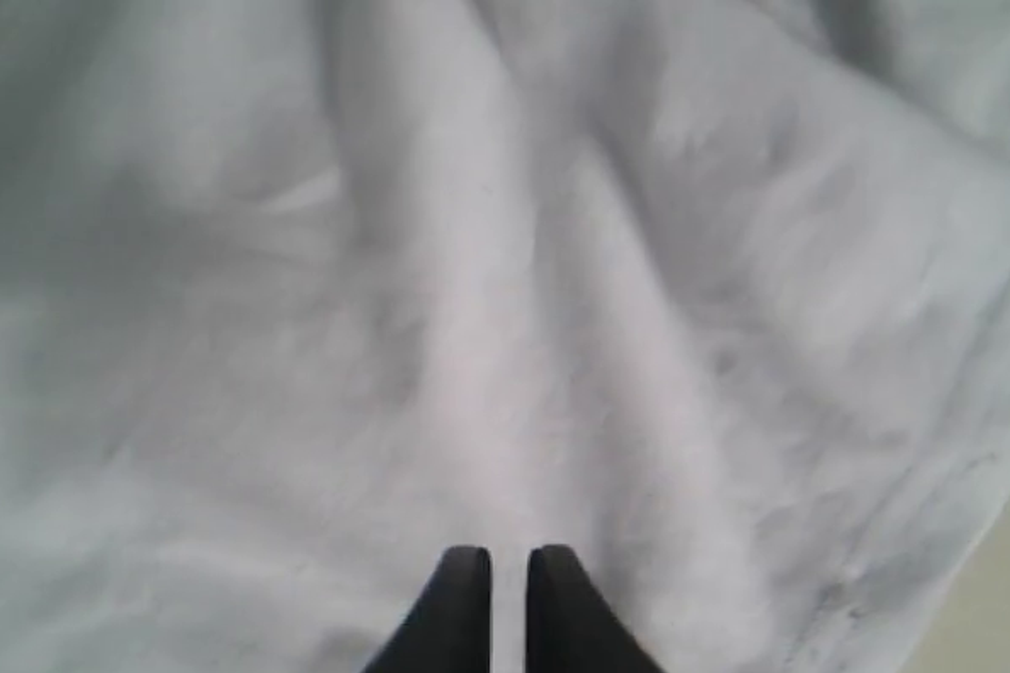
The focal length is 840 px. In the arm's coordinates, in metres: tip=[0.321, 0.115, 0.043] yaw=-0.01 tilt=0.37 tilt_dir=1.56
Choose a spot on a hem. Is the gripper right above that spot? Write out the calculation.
Hem: at (862, 638)
Where the gripper would land: (496, 534)
Error right in the image ≈ 0.078 m
Error up in the image ≈ -0.020 m
Image right, in the arm's axes = (cos(yaw), sin(yaw)) = (cos(-0.01), sin(-0.01)) = (1.000, -0.010)
Image up, in the arm's axes = (-sin(yaw), cos(yaw)) = (0.010, 1.000)
Move = error right × image right + error up × image up = 0.078 × (1.000, -0.010) + (-0.020) × (0.010, 1.000) = (0.078, -0.021) m
Goal = tip + move = (0.321, 0.115) + (0.078, -0.021) = (0.399, 0.094) m
Distance to move = √(0.078² + (-0.021)²) = 0.081 m
Lined up (within 0.02 m)? 0.081 ≥ 0.02, so no
